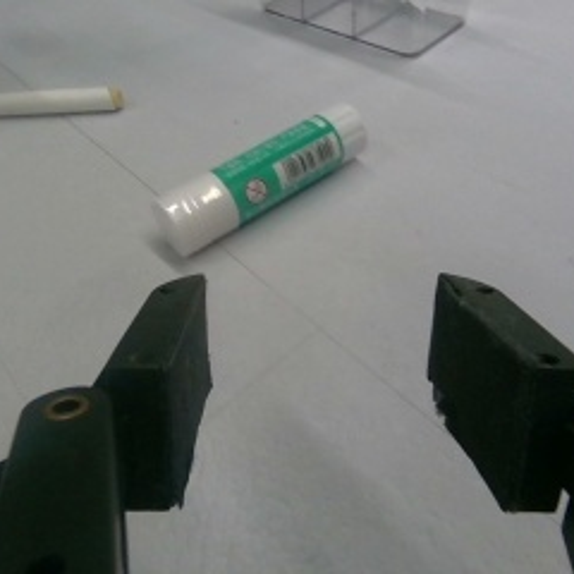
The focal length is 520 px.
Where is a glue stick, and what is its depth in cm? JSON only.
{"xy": [261, 178], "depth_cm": 20.6}
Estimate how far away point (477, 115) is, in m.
0.252
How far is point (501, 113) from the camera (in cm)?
25.2
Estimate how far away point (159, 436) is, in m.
0.074
